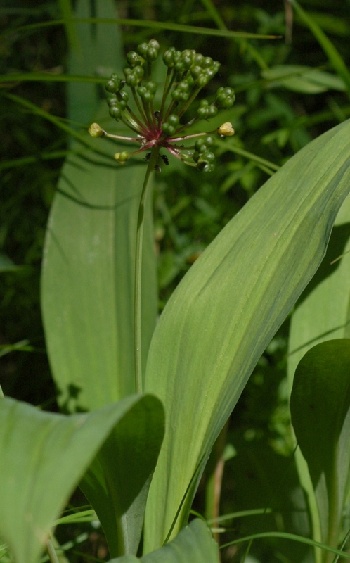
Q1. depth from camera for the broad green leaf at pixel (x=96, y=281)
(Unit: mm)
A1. approx. 333 mm

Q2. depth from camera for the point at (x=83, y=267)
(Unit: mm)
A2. approx. 335 mm

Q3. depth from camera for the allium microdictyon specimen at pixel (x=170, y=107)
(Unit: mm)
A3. approx. 237 mm

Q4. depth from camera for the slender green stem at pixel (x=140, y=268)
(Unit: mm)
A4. approx. 236 mm

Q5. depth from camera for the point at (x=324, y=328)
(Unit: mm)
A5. approx. 289 mm

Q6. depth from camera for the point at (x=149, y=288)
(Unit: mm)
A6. approx. 324 mm

